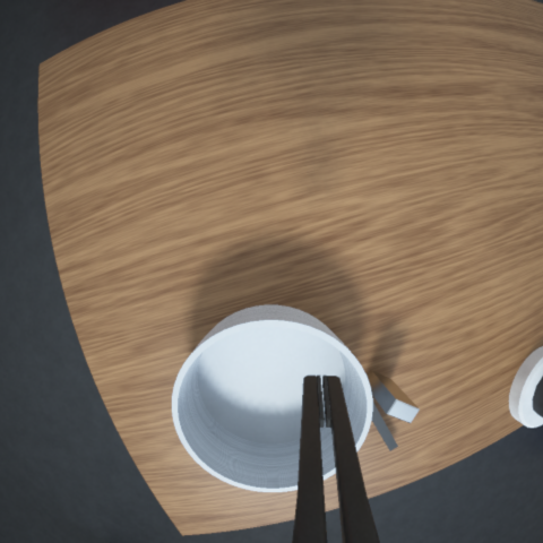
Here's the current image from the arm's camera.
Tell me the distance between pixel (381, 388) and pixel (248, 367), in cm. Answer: 10 centimeters
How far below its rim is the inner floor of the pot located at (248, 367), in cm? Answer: 6 centimeters
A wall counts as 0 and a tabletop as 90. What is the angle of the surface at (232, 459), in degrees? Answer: 1°
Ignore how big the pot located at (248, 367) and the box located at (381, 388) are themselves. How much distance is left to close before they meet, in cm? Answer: 1 centimeter
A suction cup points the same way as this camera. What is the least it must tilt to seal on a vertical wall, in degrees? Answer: 86°
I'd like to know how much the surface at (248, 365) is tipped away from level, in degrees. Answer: 0°
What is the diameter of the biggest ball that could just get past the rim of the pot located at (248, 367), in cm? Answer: 12 centimeters
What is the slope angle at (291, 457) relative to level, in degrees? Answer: 88°
